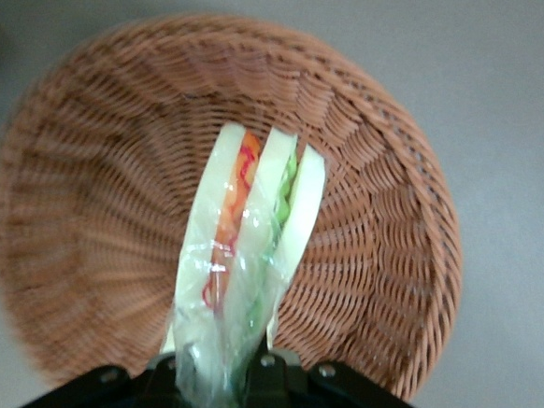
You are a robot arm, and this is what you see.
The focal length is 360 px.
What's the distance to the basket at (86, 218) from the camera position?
about 25.9 centimetres
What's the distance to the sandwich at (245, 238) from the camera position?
about 13.4 centimetres
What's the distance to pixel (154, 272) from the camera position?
about 26.5 centimetres
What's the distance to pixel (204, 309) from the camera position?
about 12.2 centimetres
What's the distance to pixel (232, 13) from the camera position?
about 23.2 centimetres
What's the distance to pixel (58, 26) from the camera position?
about 24.6 centimetres
